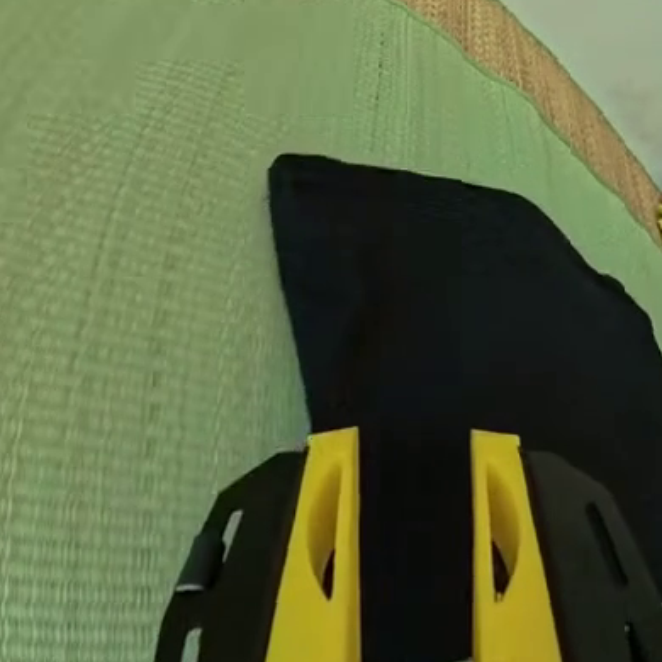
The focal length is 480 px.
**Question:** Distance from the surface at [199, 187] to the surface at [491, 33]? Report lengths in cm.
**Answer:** 54.8 cm.

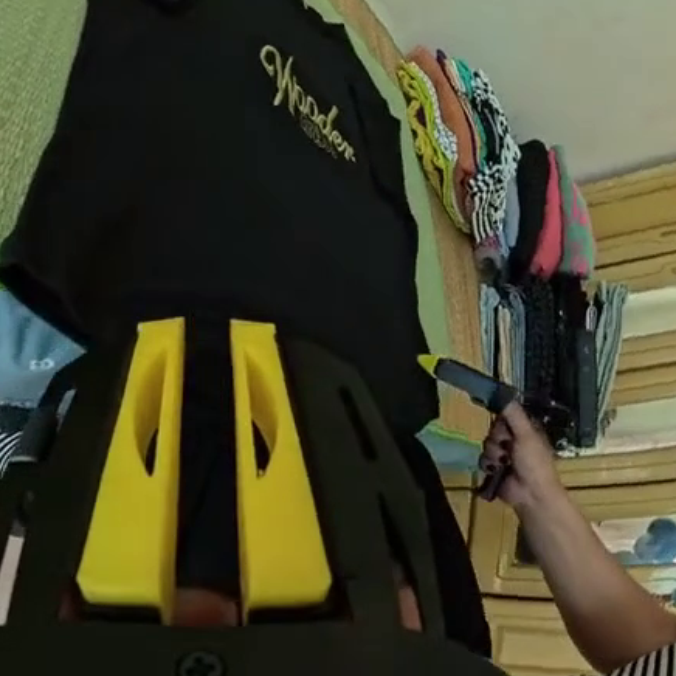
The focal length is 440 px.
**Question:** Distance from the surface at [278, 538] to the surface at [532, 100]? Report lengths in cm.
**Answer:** 160.3 cm.

